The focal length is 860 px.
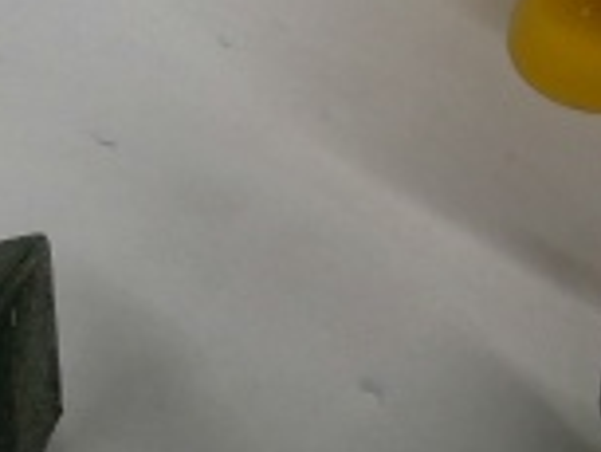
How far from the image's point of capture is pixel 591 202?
5.12 inches

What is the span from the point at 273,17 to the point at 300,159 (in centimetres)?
2.9

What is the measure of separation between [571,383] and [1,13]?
107mm

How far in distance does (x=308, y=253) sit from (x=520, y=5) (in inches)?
2.21

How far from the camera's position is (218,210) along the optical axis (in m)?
0.12

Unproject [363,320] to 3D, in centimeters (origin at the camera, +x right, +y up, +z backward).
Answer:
(0.9, -1.3, -11.7)

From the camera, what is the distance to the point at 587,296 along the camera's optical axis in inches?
4.78

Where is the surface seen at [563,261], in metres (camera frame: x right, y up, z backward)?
(0.038, -0.005, -0.124)

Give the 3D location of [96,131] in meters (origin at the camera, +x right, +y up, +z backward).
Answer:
(-0.032, 0.014, -0.132)

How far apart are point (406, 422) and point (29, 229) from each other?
0.06m

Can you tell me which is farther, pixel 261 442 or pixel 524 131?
pixel 524 131

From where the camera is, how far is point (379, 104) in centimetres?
13.7

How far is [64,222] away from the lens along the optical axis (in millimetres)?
123

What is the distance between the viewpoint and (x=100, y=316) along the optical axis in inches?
4.54

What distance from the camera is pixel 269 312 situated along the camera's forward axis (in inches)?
4.62

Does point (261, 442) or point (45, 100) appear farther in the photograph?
point (45, 100)

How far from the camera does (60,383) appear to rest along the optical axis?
10.9cm

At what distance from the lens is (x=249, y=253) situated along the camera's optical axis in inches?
4.79

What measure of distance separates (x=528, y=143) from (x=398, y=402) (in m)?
0.05
